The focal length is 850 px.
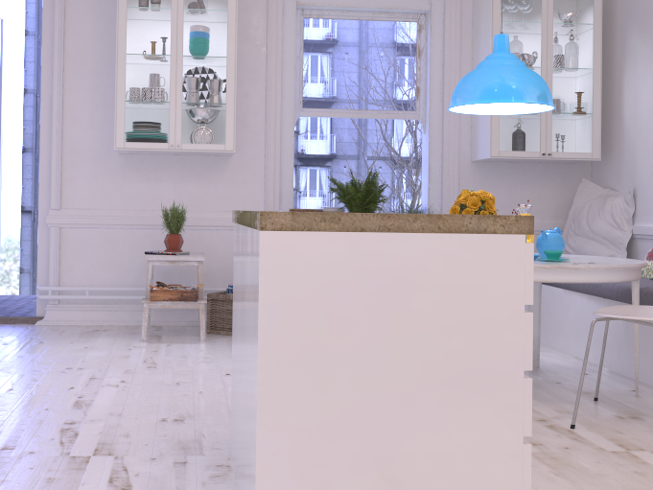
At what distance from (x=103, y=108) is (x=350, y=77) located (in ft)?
6.14

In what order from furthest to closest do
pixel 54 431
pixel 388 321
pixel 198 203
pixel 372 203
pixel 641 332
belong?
pixel 198 203, pixel 372 203, pixel 641 332, pixel 54 431, pixel 388 321

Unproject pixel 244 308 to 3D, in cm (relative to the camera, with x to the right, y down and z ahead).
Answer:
(-23, 18, 239)

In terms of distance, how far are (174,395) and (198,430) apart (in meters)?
0.61

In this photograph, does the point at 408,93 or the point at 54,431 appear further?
the point at 408,93

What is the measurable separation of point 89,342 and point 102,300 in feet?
2.83

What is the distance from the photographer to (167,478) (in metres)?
2.68

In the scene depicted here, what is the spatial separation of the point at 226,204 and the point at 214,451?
11.0 feet

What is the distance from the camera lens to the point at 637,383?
4128 mm

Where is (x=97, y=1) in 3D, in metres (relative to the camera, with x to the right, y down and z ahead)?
(-1.65, -1.76, 5.96)

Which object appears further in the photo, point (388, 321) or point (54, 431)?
point (54, 431)

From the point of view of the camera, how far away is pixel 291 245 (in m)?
1.97

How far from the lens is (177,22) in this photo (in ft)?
18.6

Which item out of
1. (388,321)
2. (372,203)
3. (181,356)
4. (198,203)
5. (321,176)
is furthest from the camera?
(321,176)

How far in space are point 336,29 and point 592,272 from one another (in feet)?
10.9

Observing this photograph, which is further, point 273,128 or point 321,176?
point 321,176

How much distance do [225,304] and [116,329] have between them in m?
0.77

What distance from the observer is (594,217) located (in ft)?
20.4

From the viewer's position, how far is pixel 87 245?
19.8 feet

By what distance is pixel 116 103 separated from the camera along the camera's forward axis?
18.5ft

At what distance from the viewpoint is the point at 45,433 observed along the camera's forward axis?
313 cm

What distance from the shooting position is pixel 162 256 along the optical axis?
5.54 m

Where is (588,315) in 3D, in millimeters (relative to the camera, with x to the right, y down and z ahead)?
(1507, 400, 5078)
